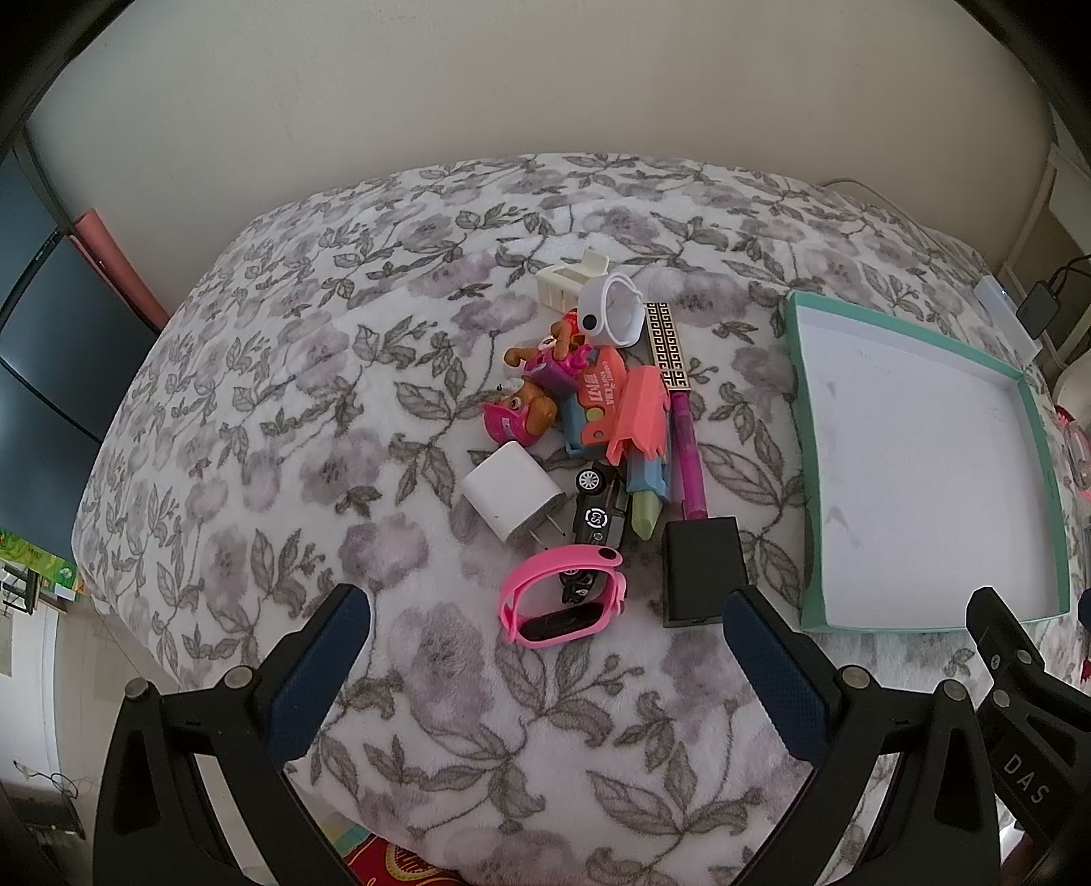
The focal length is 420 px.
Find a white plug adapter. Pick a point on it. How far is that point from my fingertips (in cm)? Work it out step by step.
Where the fingertips would meet: pixel (543, 577), depth ~ 13.1 cm
White plug adapter: pixel (512, 497), depth ~ 22.1 cm
Ahead = object depth - fingertip depth = 22.1 - 13.1 = 9.0 cm
Right of the fingertips ~ -1.6 cm
Down from the fingertips ~ -2.0 cm
Distance = sqrt(ahead**2 + right**2 + down**2) = sqrt(9.0**2 + (-1.6)**2 + (-2.0)**2) = 9.4 cm
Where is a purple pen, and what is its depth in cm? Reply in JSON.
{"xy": [689, 452], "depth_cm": 22.1}
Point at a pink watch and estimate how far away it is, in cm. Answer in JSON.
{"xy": [562, 597], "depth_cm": 20.0}
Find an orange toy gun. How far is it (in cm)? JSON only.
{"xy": [630, 412], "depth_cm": 20.3}
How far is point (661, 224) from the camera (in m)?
0.336
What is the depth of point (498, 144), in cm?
46.3
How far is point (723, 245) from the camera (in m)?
0.321
